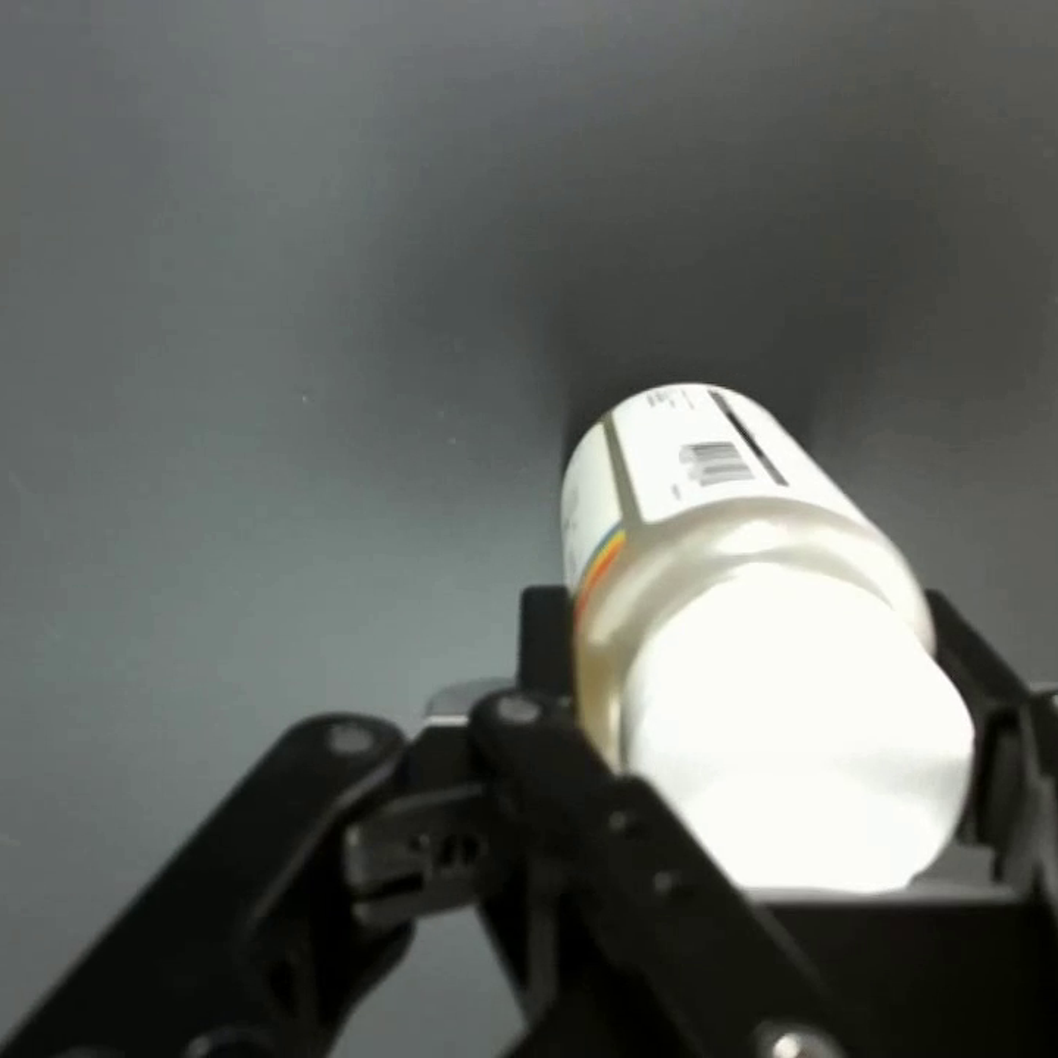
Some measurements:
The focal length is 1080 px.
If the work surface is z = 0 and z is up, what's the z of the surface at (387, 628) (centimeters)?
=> 0.0
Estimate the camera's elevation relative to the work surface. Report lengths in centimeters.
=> 21.6
